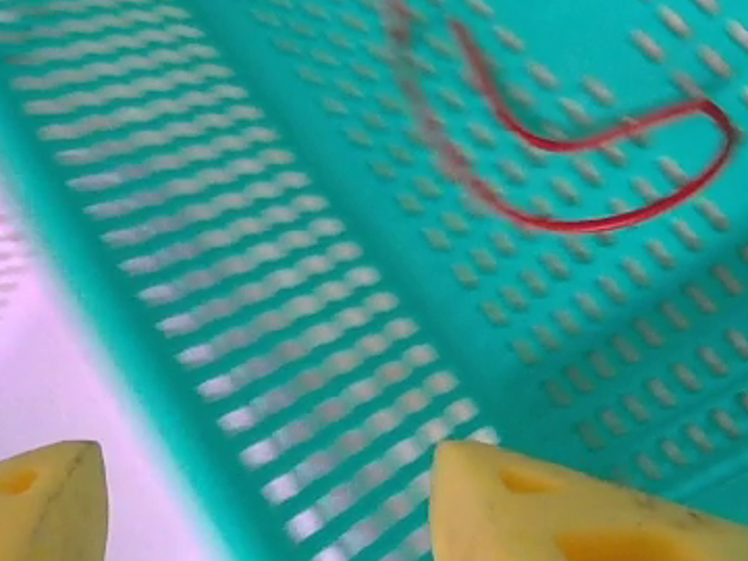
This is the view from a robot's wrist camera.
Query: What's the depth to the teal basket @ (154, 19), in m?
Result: roughly 0.307m
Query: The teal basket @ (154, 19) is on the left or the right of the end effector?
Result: left
